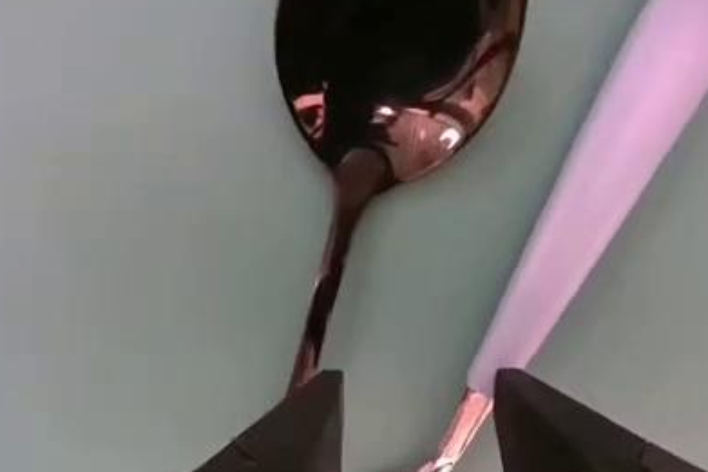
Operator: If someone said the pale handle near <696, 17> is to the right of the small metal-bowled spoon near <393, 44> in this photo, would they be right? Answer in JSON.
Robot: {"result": "yes"}
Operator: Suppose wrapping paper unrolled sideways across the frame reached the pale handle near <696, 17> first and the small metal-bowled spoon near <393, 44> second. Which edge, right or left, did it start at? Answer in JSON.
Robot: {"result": "right"}
